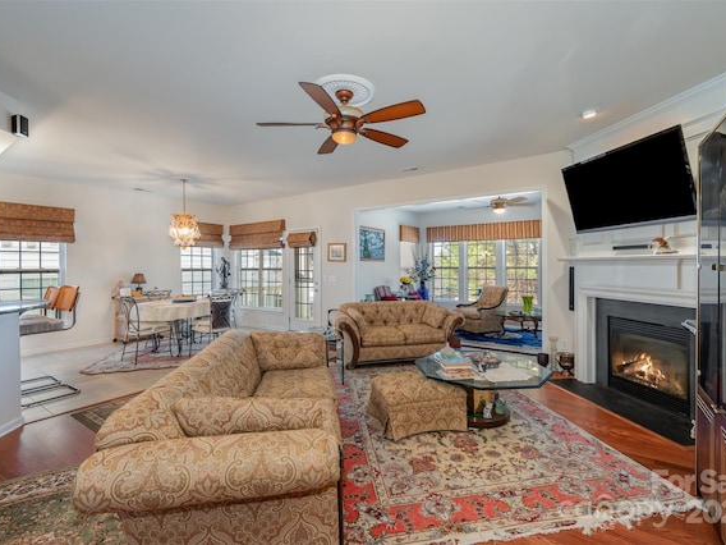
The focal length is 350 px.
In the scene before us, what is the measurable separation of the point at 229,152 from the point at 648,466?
16.4 ft

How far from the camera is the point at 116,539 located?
5.84ft

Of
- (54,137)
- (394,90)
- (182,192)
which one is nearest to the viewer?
(394,90)

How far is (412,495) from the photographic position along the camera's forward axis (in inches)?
78.8

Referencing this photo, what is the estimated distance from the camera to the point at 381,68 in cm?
251

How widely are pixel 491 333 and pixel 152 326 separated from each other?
19.0 ft

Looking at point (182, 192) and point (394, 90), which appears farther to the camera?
point (182, 192)

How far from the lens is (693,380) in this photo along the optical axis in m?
2.92

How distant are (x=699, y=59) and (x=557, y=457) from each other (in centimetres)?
295

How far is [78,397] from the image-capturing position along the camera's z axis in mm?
3710

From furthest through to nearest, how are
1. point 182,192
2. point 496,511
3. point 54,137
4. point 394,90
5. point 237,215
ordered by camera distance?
point 237,215
point 182,192
point 54,137
point 394,90
point 496,511

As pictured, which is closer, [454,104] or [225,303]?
[454,104]

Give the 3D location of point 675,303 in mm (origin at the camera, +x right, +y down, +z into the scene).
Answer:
(2736, 275, 2947)

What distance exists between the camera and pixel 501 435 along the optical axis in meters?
2.67

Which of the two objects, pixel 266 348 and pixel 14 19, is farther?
pixel 266 348

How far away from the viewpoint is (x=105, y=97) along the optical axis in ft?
9.78

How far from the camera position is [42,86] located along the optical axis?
2808mm

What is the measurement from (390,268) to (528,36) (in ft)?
20.4

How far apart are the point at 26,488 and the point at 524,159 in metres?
5.61

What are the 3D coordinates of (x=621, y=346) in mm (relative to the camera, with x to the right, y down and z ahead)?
(2796, 793, 3654)

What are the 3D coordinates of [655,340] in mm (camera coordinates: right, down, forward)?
(2868, 671, 3311)

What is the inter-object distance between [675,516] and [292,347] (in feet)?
8.96

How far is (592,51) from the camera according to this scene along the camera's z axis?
228 centimetres
